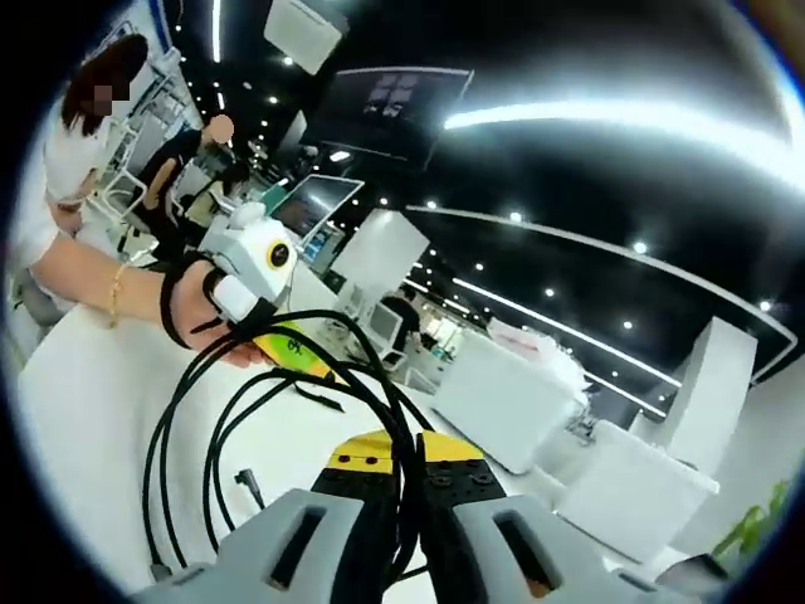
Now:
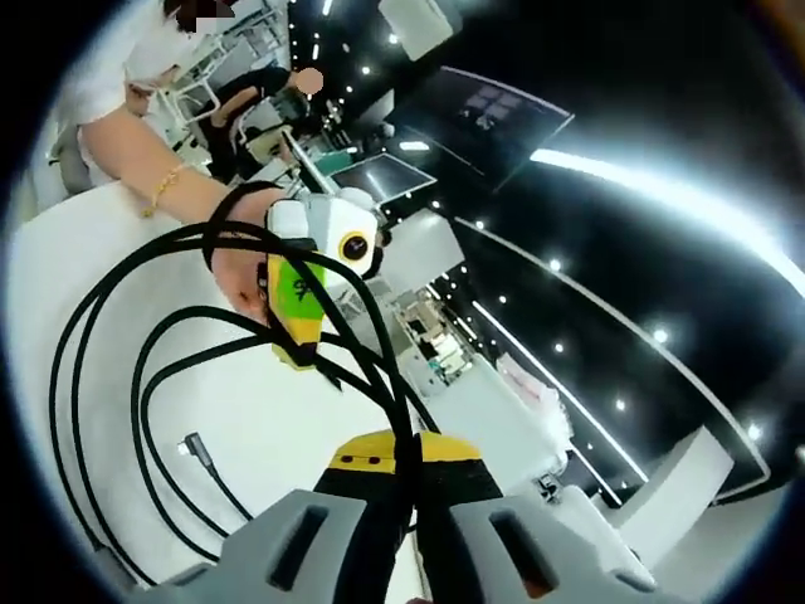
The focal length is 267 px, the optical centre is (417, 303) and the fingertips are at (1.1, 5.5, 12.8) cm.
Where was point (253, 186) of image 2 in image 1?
[185, 263]
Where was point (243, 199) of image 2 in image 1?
[181, 278]
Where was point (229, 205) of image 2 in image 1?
[173, 290]
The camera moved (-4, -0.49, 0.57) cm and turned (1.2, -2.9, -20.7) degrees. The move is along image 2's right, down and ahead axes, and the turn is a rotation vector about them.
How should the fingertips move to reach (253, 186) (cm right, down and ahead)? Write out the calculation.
Match in image 1: (185, 263)
Lens distortion: too large to triangulate
Estimated depth: about 17.7 cm
Right of the camera: about -13.8 cm
Down from the camera: about -9.8 cm
Offset = (right, down, depth) - fingertips = (-13.8, -9.8, 17.7) - (1.1, 5.5, 12.8) = (-14.9, -15.3, 4.9) cm
Between the fingers? no
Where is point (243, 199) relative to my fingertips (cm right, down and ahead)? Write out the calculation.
Match in image 1: (181, 278)
Lens distortion: too large to triangulate
Estimated depth: about 17.2 cm
Right of the camera: about -14.3 cm
Down from the camera: about -8.5 cm
Offset = (right, down, depth) - fingertips = (-14.3, -8.5, 17.2) - (1.1, 5.5, 12.8) = (-15.4, -14.0, 4.4) cm
Between the fingers? no
